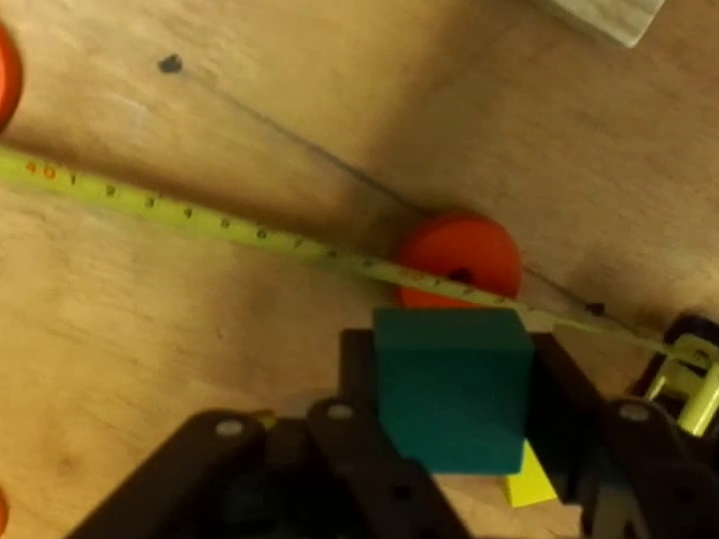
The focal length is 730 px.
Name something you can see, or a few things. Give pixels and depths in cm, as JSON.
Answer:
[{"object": "green block", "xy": [453, 398], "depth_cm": 15.5}, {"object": "red disc", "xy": [469, 254], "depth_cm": 20.6}]

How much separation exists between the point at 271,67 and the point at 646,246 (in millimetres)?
123

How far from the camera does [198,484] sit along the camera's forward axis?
103 millimetres

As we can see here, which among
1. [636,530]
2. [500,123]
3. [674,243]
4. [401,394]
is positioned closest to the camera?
[636,530]

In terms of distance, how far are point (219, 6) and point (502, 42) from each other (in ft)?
0.243

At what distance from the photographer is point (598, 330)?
220mm

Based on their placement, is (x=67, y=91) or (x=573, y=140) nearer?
(x=67, y=91)

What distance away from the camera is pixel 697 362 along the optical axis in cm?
21.8

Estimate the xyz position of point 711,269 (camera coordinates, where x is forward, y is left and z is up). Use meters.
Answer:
(0.232, -0.108, 0.000)

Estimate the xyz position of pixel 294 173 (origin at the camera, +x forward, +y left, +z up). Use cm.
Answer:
(20.0, 1.8, 2.6)

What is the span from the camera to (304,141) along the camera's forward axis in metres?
0.197

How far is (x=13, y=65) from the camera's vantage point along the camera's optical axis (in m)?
0.175

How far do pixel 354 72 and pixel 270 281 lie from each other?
0.062 metres

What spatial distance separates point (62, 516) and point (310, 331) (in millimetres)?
99

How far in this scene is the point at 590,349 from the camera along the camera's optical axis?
0.772ft

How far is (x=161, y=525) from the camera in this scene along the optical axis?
0.094 m

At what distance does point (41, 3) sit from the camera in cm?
17.5

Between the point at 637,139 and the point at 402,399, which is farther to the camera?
the point at 637,139
